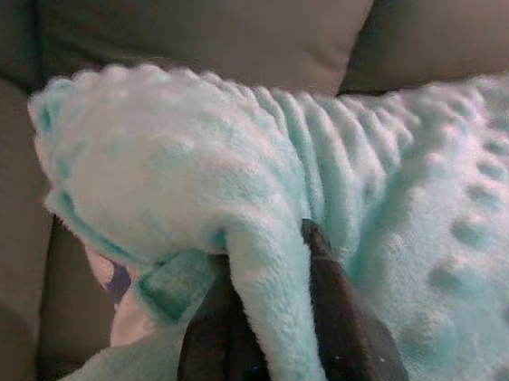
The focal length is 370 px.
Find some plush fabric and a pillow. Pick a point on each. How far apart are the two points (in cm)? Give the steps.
Plush fabric: at (178, 167), depth ≈ 8.0 cm
Pillow: at (285, 44), depth ≈ 55.1 cm
Offset in the image plane ≈ 26.2 cm
Depth offset = 55.1 - 8.0 = 47.1 cm
Total distance = √(offset in the image plane² + depth offset²) = √(26.2² + 47.1²) = 53.9 cm
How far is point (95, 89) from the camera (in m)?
0.13
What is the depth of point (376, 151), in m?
0.13
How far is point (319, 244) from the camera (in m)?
0.08
